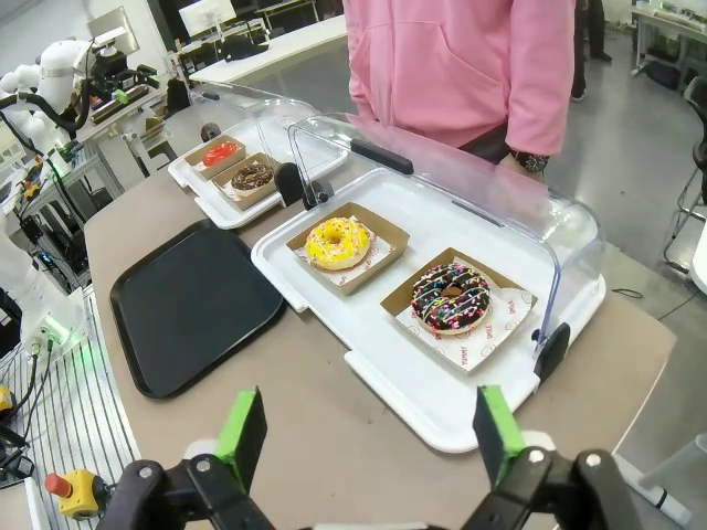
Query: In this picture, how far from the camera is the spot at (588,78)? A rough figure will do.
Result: 265 cm.
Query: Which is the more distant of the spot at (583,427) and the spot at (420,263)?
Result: The spot at (420,263).
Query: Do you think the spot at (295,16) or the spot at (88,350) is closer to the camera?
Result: The spot at (88,350).
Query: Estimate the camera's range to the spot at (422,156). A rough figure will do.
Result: 40 cm.
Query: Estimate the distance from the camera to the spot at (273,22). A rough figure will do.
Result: 395 cm.
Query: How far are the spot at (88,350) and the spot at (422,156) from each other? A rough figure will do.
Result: 85 cm.
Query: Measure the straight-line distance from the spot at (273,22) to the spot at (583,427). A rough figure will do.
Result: 490 cm.
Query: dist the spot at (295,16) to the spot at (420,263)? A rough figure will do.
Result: 471 cm.
